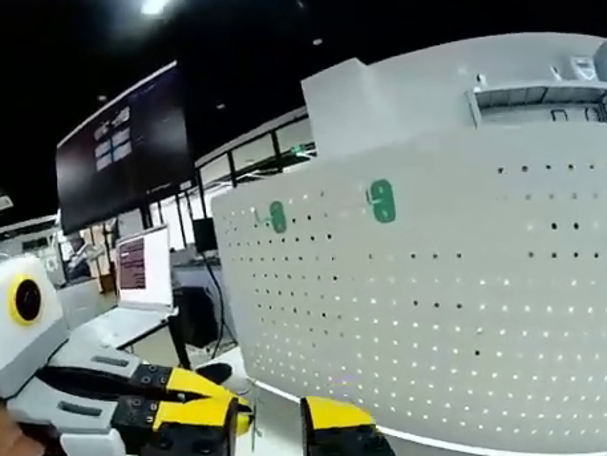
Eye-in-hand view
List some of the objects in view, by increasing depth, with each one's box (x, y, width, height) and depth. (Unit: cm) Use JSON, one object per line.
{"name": "large black monitor", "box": [56, 64, 138, 169], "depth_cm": 63.4}
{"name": "laptop", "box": [74, 226, 101, 124], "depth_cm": 80.5}

